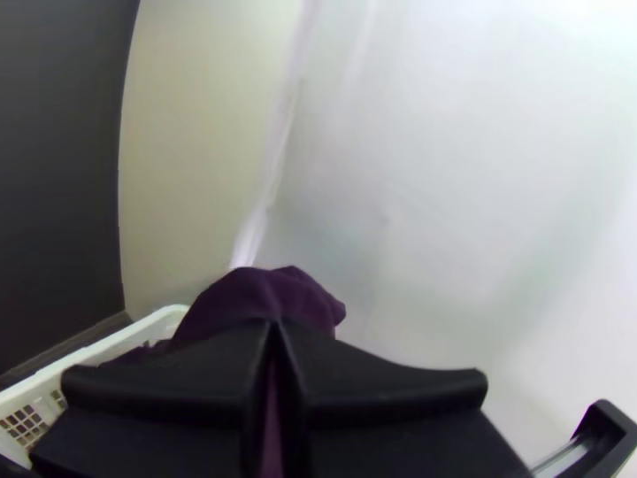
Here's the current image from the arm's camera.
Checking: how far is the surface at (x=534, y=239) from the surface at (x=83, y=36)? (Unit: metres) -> about 1.045 m
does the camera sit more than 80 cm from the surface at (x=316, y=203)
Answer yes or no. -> no
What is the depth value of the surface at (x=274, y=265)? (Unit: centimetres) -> about 63.5 cm
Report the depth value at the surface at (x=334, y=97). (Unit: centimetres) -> about 44.9 cm
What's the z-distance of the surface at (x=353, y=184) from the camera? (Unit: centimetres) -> about 49.2 cm
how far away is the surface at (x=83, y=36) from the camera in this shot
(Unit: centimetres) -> about 46.8 cm
